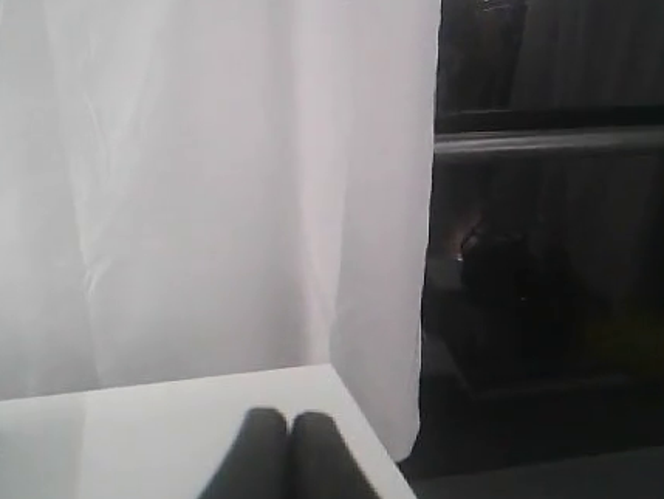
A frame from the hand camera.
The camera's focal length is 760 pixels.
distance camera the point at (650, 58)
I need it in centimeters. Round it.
251 centimeters.
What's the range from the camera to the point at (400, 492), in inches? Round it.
I'd estimate 26 inches.
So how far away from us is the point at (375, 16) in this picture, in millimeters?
Somewhere near 900 millimeters.
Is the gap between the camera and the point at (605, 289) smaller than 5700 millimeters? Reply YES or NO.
YES
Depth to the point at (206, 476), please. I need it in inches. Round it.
Roughly 27 inches from the viewpoint.
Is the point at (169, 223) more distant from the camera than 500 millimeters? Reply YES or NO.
YES
